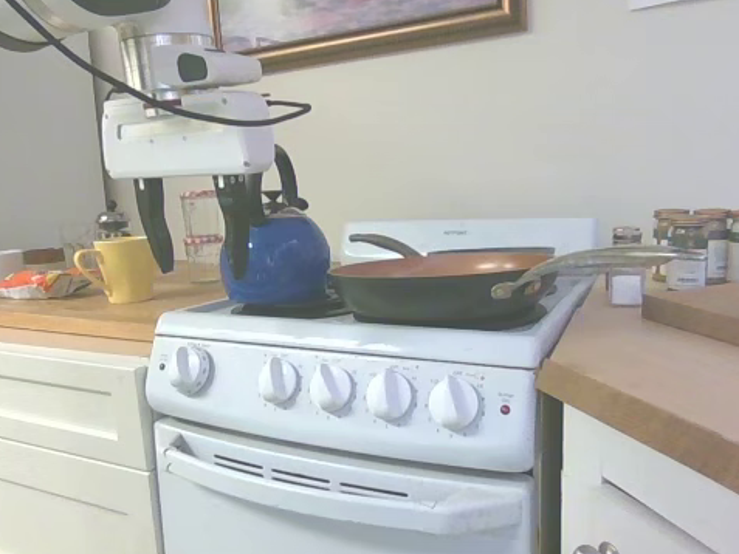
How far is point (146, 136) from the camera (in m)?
0.592
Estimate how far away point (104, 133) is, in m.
0.622
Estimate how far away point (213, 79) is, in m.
0.517
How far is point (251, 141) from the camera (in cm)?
53.1
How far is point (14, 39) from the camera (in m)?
0.524
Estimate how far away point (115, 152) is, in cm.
62.0
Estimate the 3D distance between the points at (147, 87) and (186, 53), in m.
0.048
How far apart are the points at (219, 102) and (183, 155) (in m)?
0.070
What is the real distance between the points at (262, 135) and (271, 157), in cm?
2.1
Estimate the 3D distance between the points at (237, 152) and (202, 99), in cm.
5.5
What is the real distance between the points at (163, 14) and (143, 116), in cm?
10.3
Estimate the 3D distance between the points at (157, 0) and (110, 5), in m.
0.044
